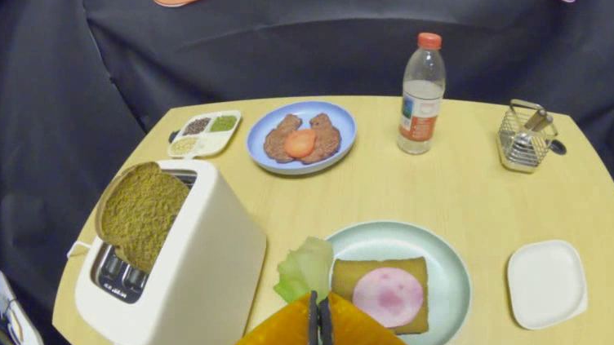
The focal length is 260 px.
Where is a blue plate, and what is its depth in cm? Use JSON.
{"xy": [305, 109], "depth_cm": 52.3}
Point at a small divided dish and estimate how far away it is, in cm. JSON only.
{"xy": [207, 130], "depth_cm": 51.7}
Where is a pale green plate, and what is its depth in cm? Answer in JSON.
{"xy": [374, 240], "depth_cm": 31.6}
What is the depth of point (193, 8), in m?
0.47
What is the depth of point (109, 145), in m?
0.63
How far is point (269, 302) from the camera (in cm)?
27.5
